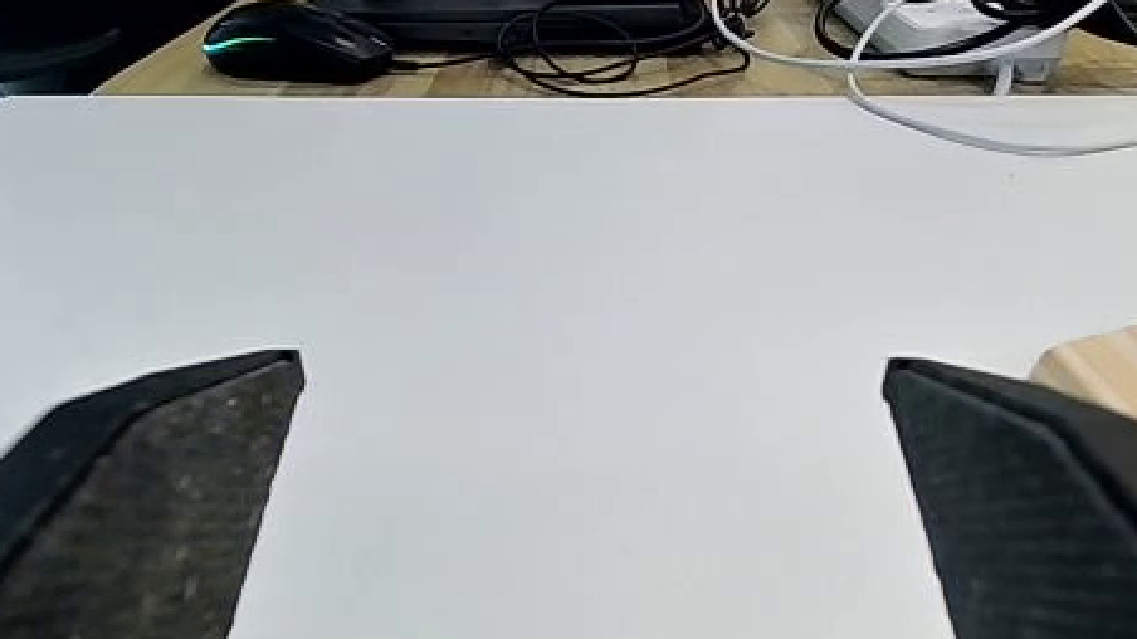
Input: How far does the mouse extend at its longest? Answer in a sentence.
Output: It comes to about 11.7 cm.
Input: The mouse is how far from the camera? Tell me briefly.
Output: 46.3 cm or so.
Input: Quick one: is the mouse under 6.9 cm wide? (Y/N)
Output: Y.
